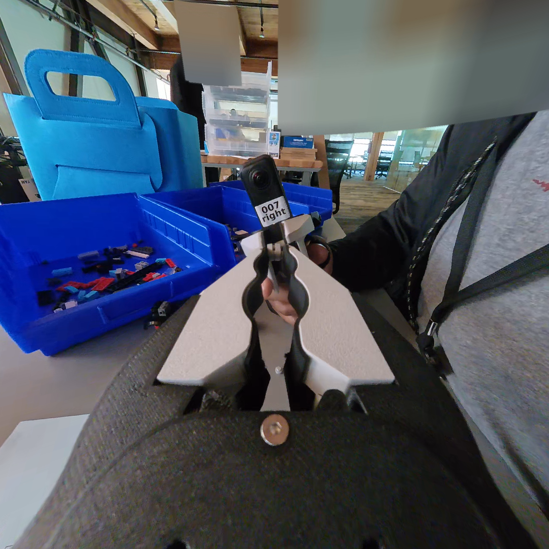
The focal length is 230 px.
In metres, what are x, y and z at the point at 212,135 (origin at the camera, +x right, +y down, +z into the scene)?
(-0.410, -0.924, 1.527)

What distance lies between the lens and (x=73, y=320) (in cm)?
23.0

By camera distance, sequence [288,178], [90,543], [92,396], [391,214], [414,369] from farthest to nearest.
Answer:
[288,178] → [391,214] → [92,396] → [414,369] → [90,543]

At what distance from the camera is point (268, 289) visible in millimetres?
213

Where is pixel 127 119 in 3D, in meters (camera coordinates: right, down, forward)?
(-0.287, -0.303, 0.450)

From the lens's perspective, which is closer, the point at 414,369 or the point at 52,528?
the point at 52,528

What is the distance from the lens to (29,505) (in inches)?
5.67

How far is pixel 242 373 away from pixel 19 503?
0.201 m

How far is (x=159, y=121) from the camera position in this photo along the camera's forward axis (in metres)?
0.463

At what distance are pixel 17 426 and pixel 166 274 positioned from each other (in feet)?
0.759

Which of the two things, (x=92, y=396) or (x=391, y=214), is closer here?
(x=92, y=396)

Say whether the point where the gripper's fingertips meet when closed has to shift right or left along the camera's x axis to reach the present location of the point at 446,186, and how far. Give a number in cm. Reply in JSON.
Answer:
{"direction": "right", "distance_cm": 22.6}

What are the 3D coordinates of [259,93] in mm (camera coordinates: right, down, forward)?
(-96, -1158, 1470)

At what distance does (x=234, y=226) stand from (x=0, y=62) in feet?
18.033

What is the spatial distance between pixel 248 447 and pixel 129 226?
54.7 cm

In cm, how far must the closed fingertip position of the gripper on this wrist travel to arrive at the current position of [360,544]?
13.0

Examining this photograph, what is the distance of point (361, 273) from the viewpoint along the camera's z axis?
0.373 metres

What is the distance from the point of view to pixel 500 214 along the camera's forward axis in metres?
0.200

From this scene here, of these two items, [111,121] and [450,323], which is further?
[111,121]

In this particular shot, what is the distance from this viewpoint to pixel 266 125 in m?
1.524

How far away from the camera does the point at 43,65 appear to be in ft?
1.298

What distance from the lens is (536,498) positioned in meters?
0.161

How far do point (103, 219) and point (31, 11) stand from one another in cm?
633.0

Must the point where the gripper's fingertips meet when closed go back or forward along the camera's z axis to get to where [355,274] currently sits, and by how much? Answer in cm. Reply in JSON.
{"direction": "forward", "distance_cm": 21.7}

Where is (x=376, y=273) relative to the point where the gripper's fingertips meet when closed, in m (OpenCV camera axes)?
(0.167, 0.014, 0.228)

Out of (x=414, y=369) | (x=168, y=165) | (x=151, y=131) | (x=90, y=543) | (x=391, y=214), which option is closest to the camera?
(x=90, y=543)

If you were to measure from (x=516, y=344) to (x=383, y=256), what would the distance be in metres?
0.229
